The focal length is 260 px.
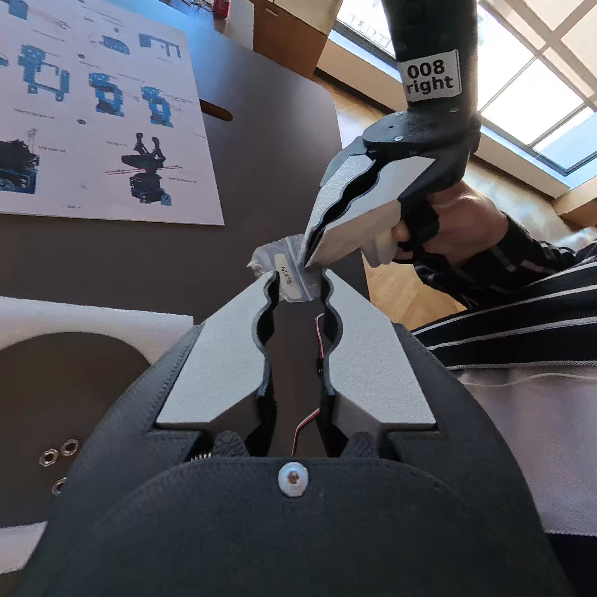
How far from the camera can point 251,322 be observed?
0.315ft

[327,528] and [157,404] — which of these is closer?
[327,528]

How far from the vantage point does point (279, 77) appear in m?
0.374

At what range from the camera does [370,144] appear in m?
0.190

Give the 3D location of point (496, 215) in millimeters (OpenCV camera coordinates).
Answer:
(158, -67, 207)

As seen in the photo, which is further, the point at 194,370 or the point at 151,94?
the point at 151,94

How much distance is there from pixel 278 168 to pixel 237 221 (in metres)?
0.099

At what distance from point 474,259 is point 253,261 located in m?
0.202

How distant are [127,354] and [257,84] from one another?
0.366 meters

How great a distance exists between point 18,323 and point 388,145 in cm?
24.5

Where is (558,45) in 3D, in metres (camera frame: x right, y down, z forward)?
(2.806, -2.736, 2.761)

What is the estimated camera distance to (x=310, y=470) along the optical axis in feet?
0.170

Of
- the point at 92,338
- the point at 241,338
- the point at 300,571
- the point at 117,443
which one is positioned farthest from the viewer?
the point at 92,338

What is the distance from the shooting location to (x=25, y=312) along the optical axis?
0.143m

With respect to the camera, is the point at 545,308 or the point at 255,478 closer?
the point at 255,478

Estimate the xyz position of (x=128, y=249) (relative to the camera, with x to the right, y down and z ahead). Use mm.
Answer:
(-123, -36, 191)

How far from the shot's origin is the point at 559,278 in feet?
0.678

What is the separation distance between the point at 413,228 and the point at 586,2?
453.3cm

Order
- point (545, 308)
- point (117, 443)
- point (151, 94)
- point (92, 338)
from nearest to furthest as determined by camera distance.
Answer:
1. point (117, 443)
2. point (92, 338)
3. point (545, 308)
4. point (151, 94)

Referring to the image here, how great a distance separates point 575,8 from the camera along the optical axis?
2495 mm

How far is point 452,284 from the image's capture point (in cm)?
27.6

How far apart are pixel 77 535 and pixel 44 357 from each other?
144 millimetres

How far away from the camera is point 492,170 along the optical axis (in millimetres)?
3851
